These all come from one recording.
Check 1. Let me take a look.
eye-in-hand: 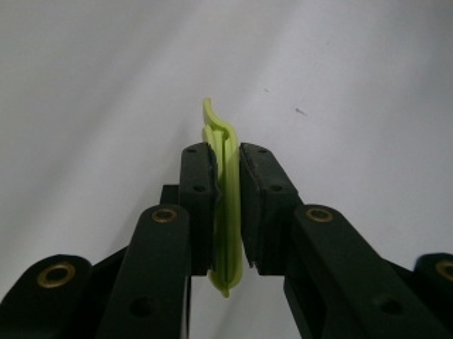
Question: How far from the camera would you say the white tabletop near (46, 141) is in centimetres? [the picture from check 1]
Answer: 13.5 cm, roughly.

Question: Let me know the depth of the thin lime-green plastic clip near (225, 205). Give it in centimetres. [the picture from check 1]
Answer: Somewhere near 9.4 cm.

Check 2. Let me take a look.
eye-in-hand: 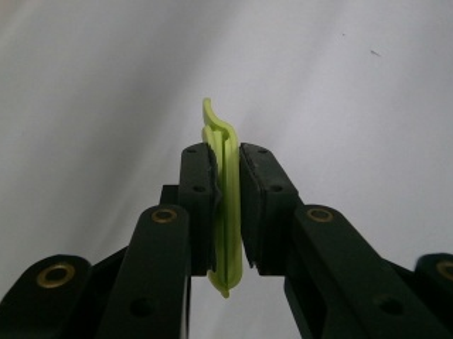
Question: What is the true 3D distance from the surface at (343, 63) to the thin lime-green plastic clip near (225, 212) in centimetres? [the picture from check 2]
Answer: About 11.7 cm, straight-line.

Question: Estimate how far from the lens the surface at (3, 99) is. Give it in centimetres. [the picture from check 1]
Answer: Its depth is about 13.8 cm.

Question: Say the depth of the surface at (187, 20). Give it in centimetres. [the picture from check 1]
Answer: Somewhere near 15.9 cm.

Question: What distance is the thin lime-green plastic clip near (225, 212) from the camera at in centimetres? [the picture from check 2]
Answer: I'd estimate 9.4 cm.

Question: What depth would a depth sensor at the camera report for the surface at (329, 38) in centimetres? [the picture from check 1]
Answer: Roughly 16.3 cm from the viewpoint.

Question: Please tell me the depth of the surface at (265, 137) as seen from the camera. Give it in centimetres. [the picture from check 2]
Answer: The surface at (265, 137) sits about 15.5 cm away.

